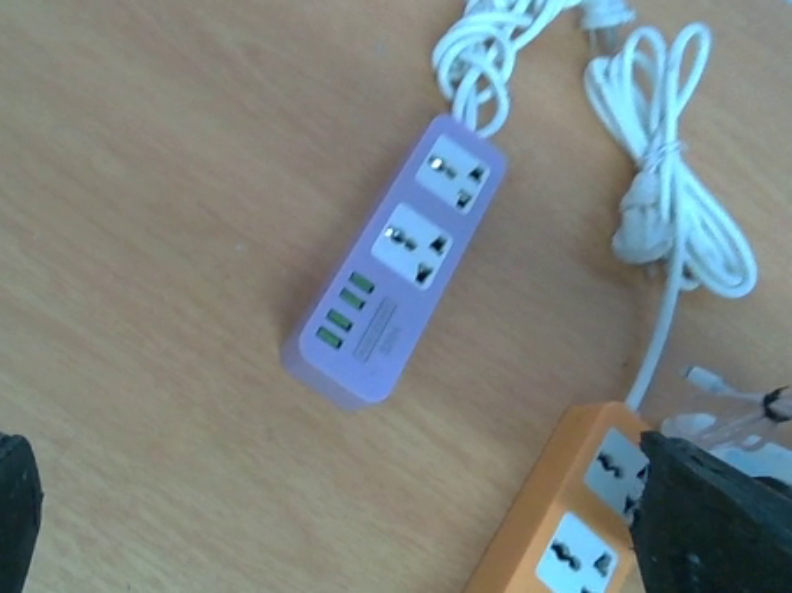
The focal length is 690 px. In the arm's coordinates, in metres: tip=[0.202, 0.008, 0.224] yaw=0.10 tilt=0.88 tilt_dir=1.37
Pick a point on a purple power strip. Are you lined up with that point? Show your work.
Purple power strip: at (356, 338)
Where the gripper would land if lowered straight down: (157, 489)
Error right in the picture: about 0.078 m
Error up in the picture: about 0.066 m
Picture right, in the arm's axes = (cos(yaw), sin(yaw)) = (cos(0.10), sin(0.10)) = (0.995, 0.100)
Picture up, in the arm's axes = (-sin(yaw), cos(yaw)) = (-0.100, 0.995)
Move = error right * picture right + error up * picture up = 0.078 * (0.995, 0.100) + 0.066 * (-0.100, 0.995) = (0.071, 0.073) m
Goal = tip + move = (0.202, 0.008) + (0.071, 0.073) = (0.273, 0.081) m
Length of the move = sqrt(0.071^2 + 0.073^2) = 0.102 m
Lined up (within 0.02 m)? 0.102 >= 0.02, so no
